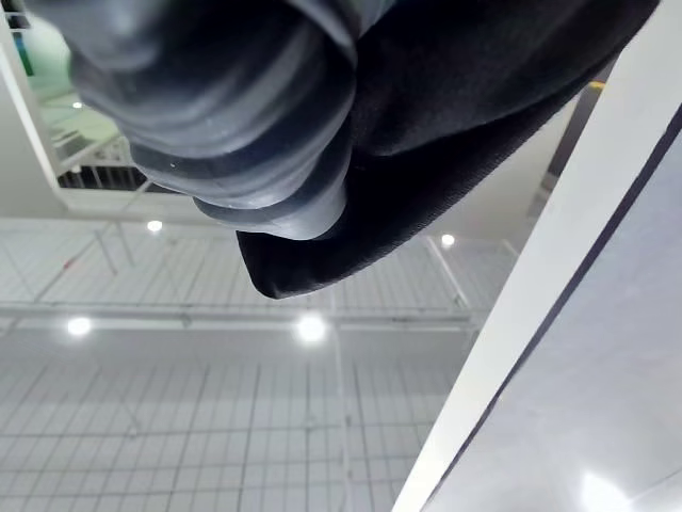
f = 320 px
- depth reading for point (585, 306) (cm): 42.7
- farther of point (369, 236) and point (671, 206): point (671, 206)
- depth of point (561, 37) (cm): 9.3
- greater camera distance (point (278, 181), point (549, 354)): point (549, 354)
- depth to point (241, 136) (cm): 5.6
